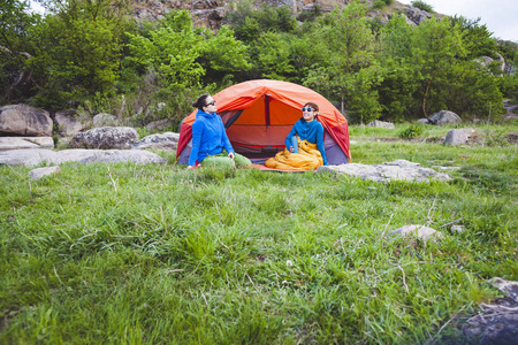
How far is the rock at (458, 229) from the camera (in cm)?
204.2
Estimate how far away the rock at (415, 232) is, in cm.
193.5
